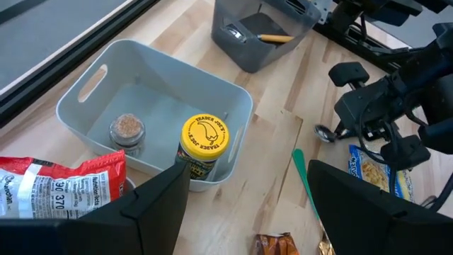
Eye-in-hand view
Prompt: What's the distance from the claw tips to the light grey bin at pixel (x=153, y=87)?
Response: The light grey bin at pixel (x=153, y=87) lies roughly 28.7 centimeters from the fingertips.

Prompt: What's the distance from the claw tips to the yellow-lidded jar at pixel (x=205, y=134)?
Response: The yellow-lidded jar at pixel (x=205, y=134) lies roughly 12.4 centimeters from the fingertips.

Prompt: What's the distance from the claw tips to the small round spice jar at pixel (x=126, y=128)?
Response: The small round spice jar at pixel (x=126, y=128) lies roughly 19.7 centimeters from the fingertips.

